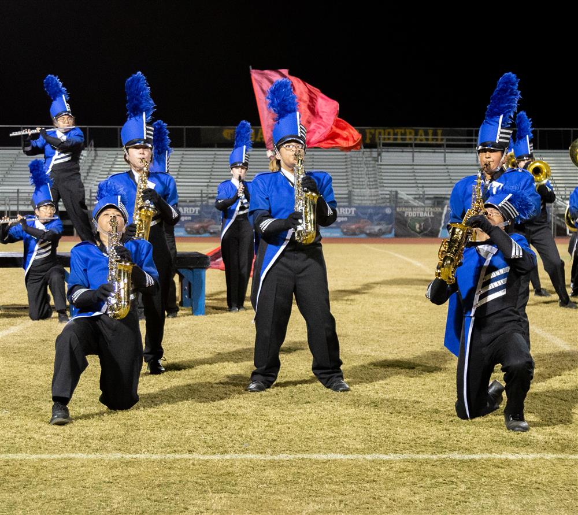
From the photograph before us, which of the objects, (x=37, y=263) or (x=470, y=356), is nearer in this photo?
(x=470, y=356)

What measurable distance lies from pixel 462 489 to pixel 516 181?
347 cm

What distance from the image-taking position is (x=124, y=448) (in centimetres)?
803

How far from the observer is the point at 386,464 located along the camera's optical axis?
7.55 meters

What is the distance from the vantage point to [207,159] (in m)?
68.1

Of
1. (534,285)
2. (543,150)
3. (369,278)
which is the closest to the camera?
(534,285)

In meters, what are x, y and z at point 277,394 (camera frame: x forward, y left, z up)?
(10.56, 0.08, -0.90)

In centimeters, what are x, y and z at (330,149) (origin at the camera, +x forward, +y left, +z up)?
(7106, -185, 475)

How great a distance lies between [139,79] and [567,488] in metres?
6.02

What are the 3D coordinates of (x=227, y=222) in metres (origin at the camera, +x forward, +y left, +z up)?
(19.42, 0.74, 0.43)

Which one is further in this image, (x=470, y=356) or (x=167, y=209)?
(x=167, y=209)

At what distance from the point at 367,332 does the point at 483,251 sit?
23.0 ft

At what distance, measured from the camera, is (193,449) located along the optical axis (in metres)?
7.98

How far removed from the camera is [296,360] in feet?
42.7

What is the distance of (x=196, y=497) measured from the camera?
6562mm

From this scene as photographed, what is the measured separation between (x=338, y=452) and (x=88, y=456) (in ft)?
4.03

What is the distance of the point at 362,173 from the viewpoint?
67000 millimetres

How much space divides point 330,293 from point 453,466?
1498cm

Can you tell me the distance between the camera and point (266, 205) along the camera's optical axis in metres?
10.6

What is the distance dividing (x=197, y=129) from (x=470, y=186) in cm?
5483

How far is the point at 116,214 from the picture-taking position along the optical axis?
9.43 m

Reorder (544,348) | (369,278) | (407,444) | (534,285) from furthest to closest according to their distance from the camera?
(369,278)
(534,285)
(544,348)
(407,444)

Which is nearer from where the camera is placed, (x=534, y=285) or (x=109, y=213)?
(x=109, y=213)
